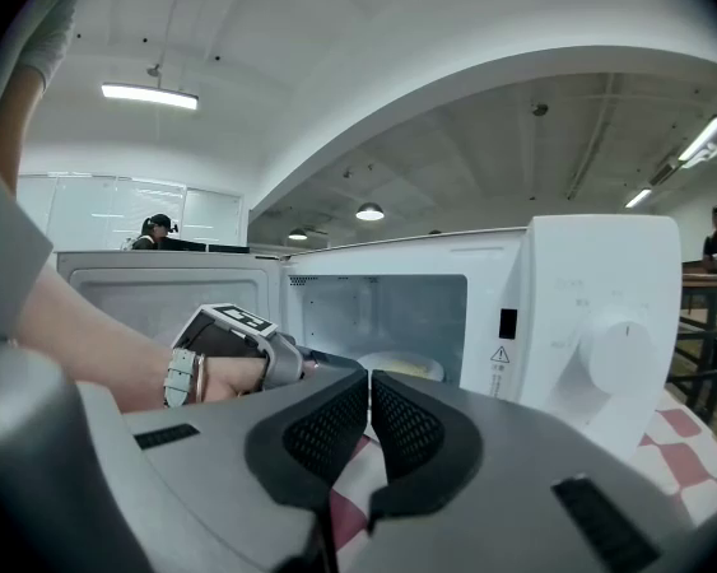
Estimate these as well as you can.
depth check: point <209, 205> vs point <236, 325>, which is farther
point <209, 205>

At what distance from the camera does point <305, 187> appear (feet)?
about 13.0 ft

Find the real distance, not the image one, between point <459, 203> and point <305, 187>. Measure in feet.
about 13.8 ft

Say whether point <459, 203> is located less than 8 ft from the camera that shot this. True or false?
false

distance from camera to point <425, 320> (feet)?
about 1.4 ft

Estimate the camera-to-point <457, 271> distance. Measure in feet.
about 0.5 ft

